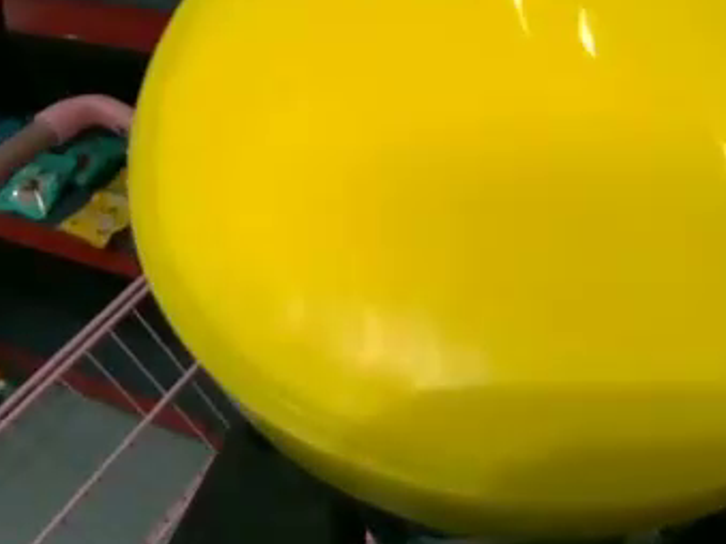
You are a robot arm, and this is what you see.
Between the spot at column 65, row 24 and the spot at column 50, row 318, the greater distance from the camera belongs to the spot at column 50, row 318.
The z-distance from the camera to the spot at column 165, row 470 is 1.39 meters.
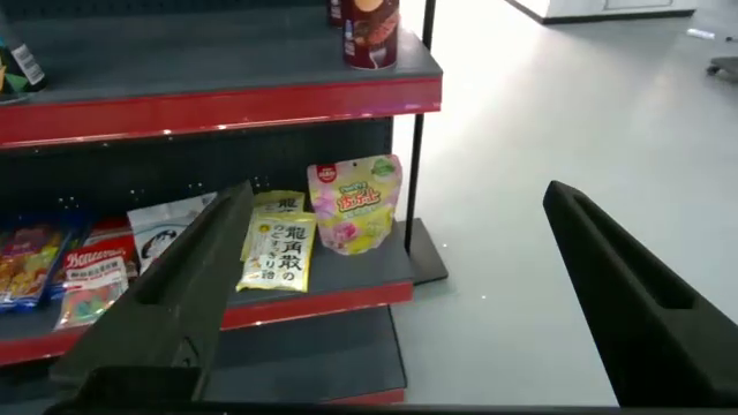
Between the spot at column 624, row 205 and the spot at column 701, row 156, the greater distance from the camera belongs to the spot at column 701, row 156.
The z-distance from the camera to the spot at column 623, row 309 is 0.09 meters.
